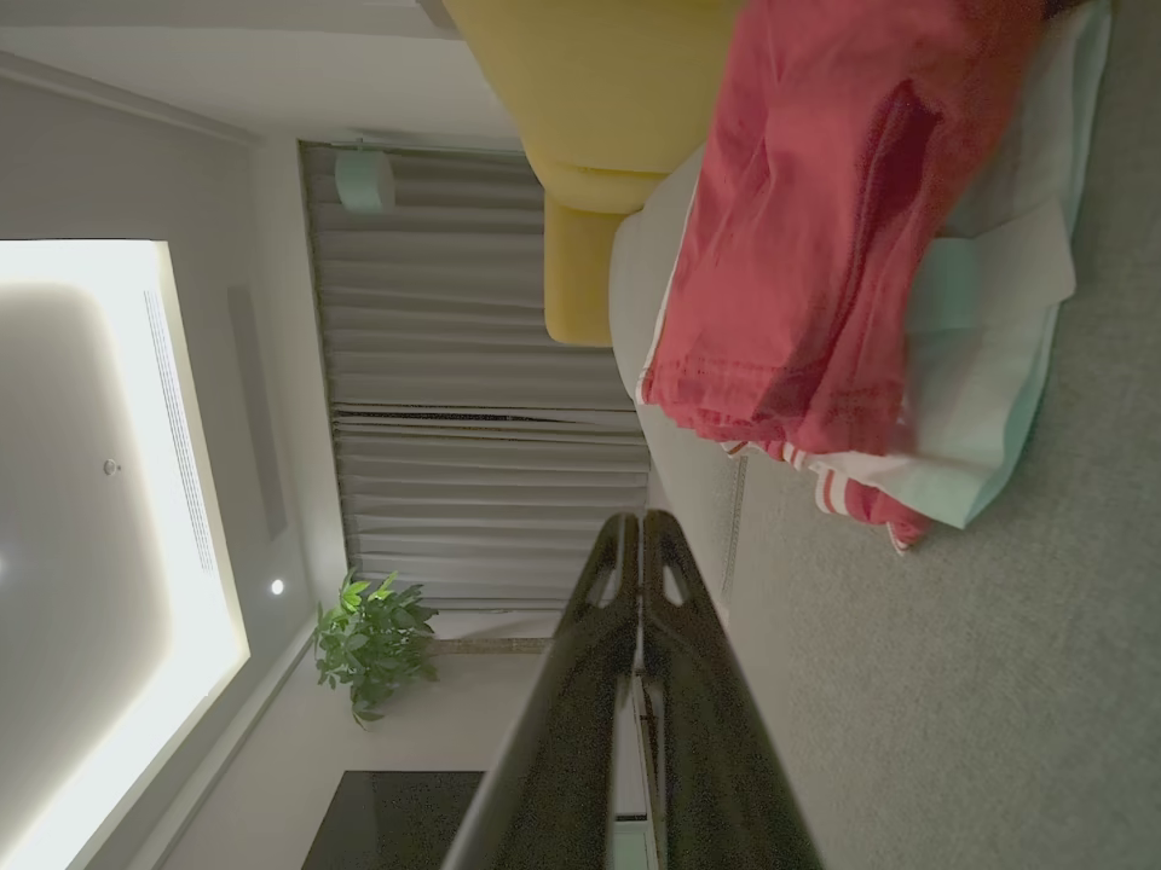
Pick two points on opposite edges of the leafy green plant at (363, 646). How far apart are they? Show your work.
Real size ≈ 60.3 cm
Edge pixels: (316, 647), (428, 645)
Apparent size = √((428 − 316)² + (647 − 645)²) = 112 px
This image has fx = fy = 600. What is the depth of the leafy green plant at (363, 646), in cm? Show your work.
Distance from the camera = focal length × real size / apparent size = 600 × 60.3 / 112 = 323.0 cm
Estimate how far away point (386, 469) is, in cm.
384.2
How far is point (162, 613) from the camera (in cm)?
262.9
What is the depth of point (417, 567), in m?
4.097
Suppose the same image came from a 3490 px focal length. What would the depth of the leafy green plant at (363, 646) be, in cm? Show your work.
Distance from the camera = focal length × real size / apparent size = 3490 × 60.3 / 112 = 1879.0 cm
